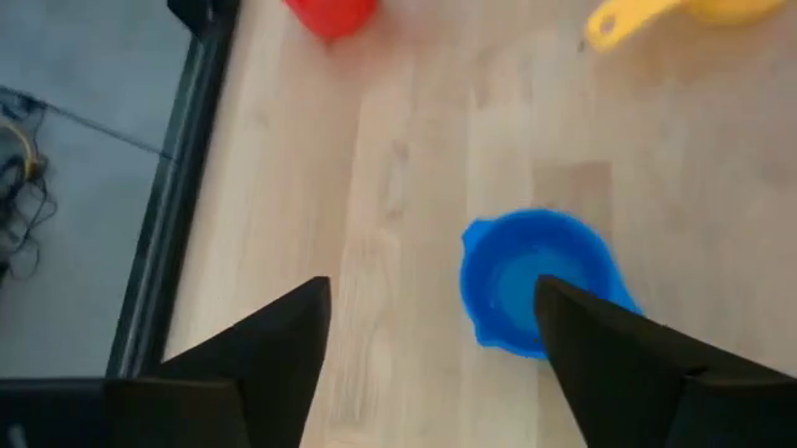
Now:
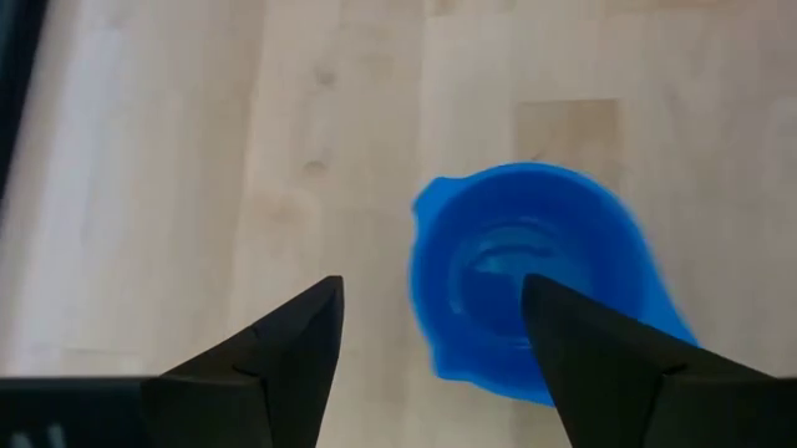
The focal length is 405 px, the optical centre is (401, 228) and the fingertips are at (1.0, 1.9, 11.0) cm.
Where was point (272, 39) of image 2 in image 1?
[364, 129]
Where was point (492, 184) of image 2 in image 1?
[512, 224]
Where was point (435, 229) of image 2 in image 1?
[476, 253]
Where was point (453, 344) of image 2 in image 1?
[489, 323]
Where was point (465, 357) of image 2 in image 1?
[496, 331]
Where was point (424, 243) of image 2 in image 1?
[469, 262]
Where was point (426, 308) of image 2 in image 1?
[472, 302]
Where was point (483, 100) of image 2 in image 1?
[512, 165]
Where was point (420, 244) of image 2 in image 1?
[466, 263]
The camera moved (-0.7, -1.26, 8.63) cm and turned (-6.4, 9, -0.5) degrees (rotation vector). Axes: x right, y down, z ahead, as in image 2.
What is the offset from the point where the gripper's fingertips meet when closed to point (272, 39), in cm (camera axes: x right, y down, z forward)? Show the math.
Match in image 1: (364, 129)
Lens distortion: small
With the camera's turn undone = (364, 129) rotated by (6.4, -9, 0.5) degrees = (297, 75)
Shift in y = 75 - 39 = 36 px
Pixels from centre = 75 - 228 = -153 px
Depth = (focal length * move down - pixels from centre * move ahead) / shift = (405 * (-1.26) - (-153) * 8.63) / 36 = (-510.3 - (-1320.39)) / 36 = 810.09 / 36 = 22.5 cm
Right of the camera: about -7.3 cm
Down from the camera: about -10.6 cm
Offset = (right, down, depth) - fingertips = (-7.3, -10.6, 22.5) - (1.0, 1.9, 11.0) = (-8.3, -12.5, 11.5) cm
Is that point where the fingertips would close? no
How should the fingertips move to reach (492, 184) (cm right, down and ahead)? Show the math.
Match in image 1: (512, 224)
Lens distortion: small
With the camera's turn undone = (512, 224) rotated by (6.4, -9, 0.5) degrees = (447, 180)
Shift in x = 447 - 492 = -45 px
Pixels from centre = 447 - 401 = 46 px
Depth = (focal length * move right - pixels from centre * move ahead) / shift = (405 * (-0.7) - 46 * 8.63) / (-45) = (-283.5 - 396.98) / (-45) = -680.48 / (-45) = 15.1 cm
Right of the camera = (x - centre x) * depth / focal length = (492 - 401) * 15.1 / 405 = 3.4 cm
Down from the camera = (y - centre y) * depth / focal length = (184 - 228) * 15.1 / 405 = -1.6 cm
Offset = (right, down, depth) - fingertips = (3.4, -1.6, 15.1) - (1.0, 1.9, 11.0) = (2.4, -3.5, 4.1) cm
Is that point where the fingertips would close? no
